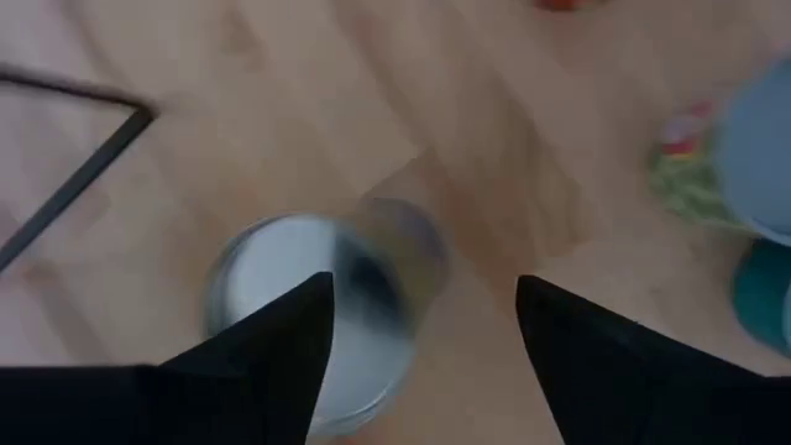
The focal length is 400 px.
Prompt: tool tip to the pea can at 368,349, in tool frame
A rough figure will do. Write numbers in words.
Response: Two centimetres to the left, then two centimetres down, then zero centimetres forward

